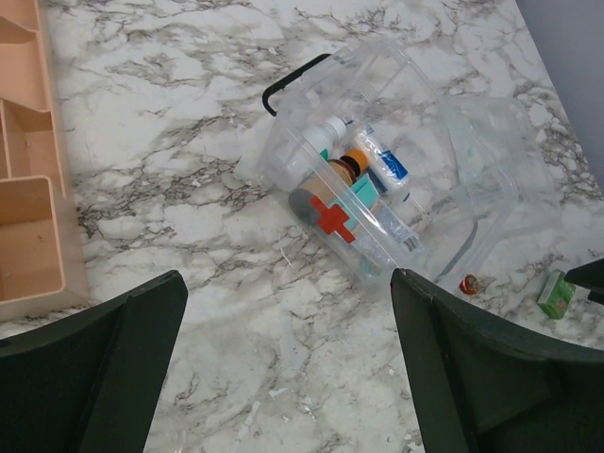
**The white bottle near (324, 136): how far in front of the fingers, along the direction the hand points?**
Approx. 25.2 cm.

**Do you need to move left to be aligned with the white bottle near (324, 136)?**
No.

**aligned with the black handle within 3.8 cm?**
No.

